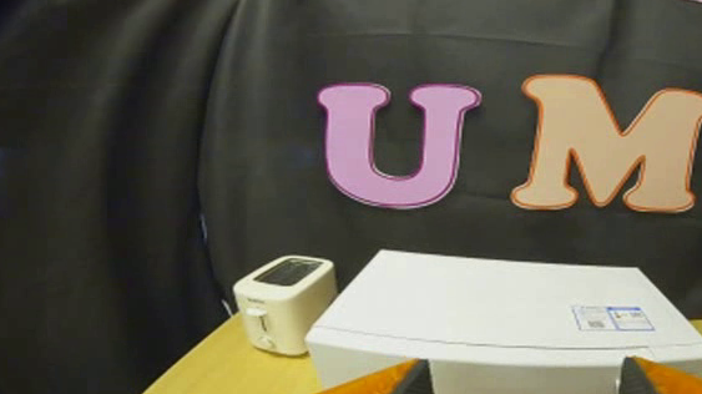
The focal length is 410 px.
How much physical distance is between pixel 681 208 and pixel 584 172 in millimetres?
202

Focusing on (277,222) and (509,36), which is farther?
(277,222)

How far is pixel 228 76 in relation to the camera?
2.727 ft

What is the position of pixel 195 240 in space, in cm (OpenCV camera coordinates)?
(-38.2, 10.3, 89.4)

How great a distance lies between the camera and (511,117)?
2.023ft

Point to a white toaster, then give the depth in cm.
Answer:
(286, 303), 61.7 cm

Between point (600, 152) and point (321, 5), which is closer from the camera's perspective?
point (600, 152)

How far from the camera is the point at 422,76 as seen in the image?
670 millimetres

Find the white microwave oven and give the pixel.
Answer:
(506, 345)

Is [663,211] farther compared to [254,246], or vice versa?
[254,246]

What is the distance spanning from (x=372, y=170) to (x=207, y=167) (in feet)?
1.295

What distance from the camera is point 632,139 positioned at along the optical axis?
54.0cm

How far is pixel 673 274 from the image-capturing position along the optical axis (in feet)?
1.729

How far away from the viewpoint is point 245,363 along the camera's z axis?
65.8 cm

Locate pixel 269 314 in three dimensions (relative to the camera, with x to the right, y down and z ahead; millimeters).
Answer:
(-144, 204, 615)

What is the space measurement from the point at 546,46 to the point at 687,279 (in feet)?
1.852

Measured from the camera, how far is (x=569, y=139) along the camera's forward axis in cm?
58.2

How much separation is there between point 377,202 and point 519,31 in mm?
426

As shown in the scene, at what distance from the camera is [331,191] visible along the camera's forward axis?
2.498 ft
